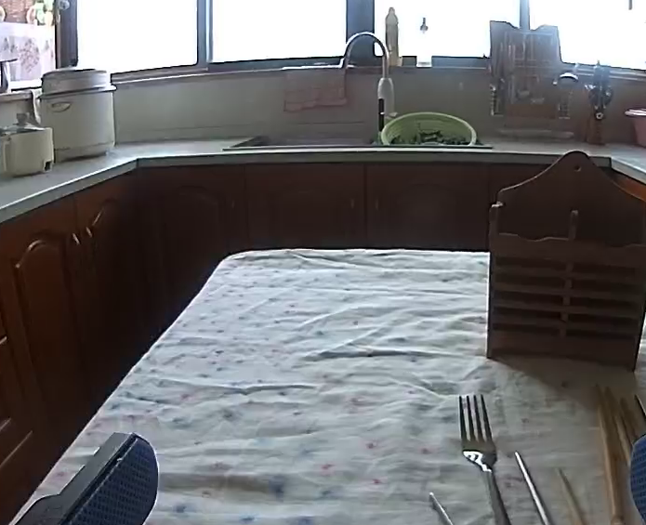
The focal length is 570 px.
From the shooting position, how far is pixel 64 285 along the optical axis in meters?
1.347

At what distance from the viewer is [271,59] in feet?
7.448

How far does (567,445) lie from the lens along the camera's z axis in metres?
0.366

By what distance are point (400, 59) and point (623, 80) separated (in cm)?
86.6

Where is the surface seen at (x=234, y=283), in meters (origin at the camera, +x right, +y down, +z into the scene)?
(-0.113, 0.027, 0.726)

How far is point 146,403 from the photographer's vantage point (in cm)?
44.9

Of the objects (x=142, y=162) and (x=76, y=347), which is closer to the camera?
(x=76, y=347)

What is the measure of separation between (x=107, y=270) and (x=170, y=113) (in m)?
0.920

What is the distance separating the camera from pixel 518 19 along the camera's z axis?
2.101 meters

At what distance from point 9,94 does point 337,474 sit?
1936mm

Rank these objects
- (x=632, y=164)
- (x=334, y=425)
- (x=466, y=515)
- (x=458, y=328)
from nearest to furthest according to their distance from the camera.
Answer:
(x=466, y=515), (x=334, y=425), (x=458, y=328), (x=632, y=164)

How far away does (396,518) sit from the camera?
1.031 ft

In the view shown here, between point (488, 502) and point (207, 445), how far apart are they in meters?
0.199

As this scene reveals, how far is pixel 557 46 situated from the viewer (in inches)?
73.75

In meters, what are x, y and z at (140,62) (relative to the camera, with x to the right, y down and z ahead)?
(-0.831, -0.885, 2.377)

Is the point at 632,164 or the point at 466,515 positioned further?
the point at 632,164

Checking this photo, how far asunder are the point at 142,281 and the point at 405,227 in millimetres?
851

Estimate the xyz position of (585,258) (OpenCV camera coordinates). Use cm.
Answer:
(22.1, -0.4, 45.1)

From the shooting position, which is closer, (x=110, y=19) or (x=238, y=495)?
(x=238, y=495)

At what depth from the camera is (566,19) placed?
2069mm

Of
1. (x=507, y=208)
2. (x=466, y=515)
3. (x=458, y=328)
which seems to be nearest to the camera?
(x=466, y=515)

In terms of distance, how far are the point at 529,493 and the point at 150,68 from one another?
2404mm

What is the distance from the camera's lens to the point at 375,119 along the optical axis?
2.085 metres
